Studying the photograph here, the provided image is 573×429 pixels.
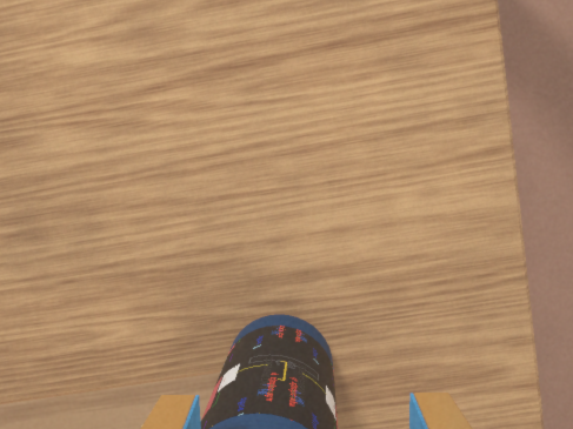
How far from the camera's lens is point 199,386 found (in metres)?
0.252

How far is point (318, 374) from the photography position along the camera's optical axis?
198 millimetres

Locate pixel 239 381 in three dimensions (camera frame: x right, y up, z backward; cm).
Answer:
(-1.7, -6.0, -18.1)

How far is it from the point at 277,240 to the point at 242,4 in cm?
10.8

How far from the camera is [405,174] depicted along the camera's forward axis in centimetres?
23.3

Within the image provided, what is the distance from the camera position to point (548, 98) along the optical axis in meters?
0.838

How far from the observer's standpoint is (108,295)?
25.0 cm

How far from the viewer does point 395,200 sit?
23.5 centimetres

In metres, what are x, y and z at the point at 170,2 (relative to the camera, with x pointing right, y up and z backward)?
(-0.052, 0.095, -0.228)

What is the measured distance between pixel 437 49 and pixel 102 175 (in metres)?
0.164

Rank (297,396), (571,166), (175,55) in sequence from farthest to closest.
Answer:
(571,166) > (175,55) > (297,396)

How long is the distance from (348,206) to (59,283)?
14.7 centimetres

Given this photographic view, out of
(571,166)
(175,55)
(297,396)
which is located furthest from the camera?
(571,166)

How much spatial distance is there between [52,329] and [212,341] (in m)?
0.081

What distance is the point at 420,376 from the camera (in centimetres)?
24.7

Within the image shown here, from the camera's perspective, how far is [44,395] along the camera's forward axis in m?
0.260

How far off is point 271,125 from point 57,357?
160 millimetres

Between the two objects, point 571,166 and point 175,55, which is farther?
point 571,166

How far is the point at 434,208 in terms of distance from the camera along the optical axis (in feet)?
0.769

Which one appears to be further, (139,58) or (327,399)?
(139,58)

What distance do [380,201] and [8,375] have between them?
20.8cm

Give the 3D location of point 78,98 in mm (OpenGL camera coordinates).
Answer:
(-97, 54, -236)

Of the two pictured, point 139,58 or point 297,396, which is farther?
point 139,58
